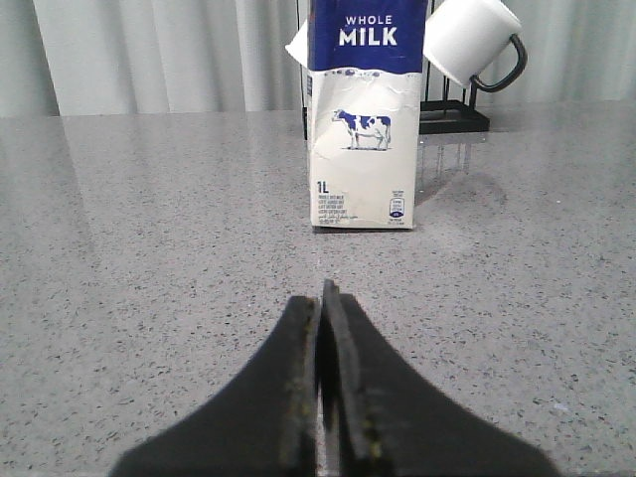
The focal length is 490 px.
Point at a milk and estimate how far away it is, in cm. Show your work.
Location: (365, 42)
Opposite edges: (307, 112), (418, 114)
Apparent span = √((418 − 307)² + (114 − 112)²) = 111 px
True span ≈ 7.3 cm
Distance from the camera = focal length × true span ÷ apparent span = 490 × 7.3 ÷ 111 = 32.2 cm
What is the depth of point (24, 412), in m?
0.211
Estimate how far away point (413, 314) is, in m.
0.264
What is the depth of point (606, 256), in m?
0.312
